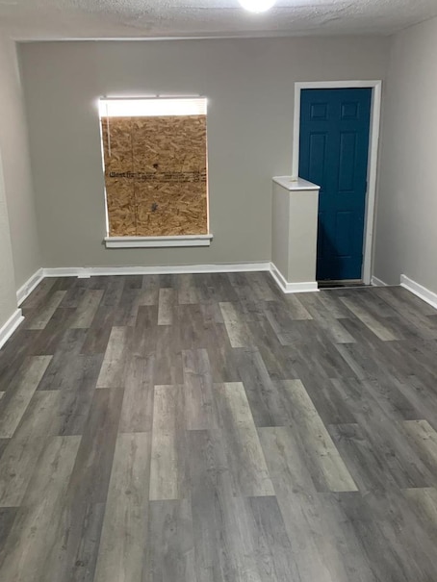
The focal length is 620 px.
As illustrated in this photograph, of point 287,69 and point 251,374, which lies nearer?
point 251,374

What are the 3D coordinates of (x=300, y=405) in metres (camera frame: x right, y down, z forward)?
(0.47, 0.65, 3.54)

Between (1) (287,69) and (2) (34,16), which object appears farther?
(1) (287,69)

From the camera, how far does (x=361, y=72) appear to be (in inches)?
254

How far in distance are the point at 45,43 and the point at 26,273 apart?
89.1 inches

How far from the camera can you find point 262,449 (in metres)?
3.07

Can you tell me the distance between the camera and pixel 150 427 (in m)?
3.29

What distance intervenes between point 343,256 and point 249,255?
3.47 feet

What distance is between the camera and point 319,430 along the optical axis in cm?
325

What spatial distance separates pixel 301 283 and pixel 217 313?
101 cm

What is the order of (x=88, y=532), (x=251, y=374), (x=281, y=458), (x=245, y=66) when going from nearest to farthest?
(x=88, y=532) < (x=281, y=458) < (x=251, y=374) < (x=245, y=66)

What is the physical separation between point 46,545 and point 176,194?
4780mm

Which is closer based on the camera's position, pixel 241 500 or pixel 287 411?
pixel 241 500

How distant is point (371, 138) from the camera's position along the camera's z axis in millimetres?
6659

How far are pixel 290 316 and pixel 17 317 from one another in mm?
2233

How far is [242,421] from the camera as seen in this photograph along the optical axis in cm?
335

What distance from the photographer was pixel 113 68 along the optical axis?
6289 mm

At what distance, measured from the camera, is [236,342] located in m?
4.57

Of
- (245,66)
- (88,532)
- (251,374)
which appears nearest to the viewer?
(88,532)

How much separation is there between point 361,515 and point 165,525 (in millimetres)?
802

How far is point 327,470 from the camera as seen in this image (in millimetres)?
2868

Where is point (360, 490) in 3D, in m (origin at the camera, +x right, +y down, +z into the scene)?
(0.62, 0.87, 2.71)

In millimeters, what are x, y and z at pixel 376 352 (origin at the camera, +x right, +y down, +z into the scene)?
(1091, 427, 4325)
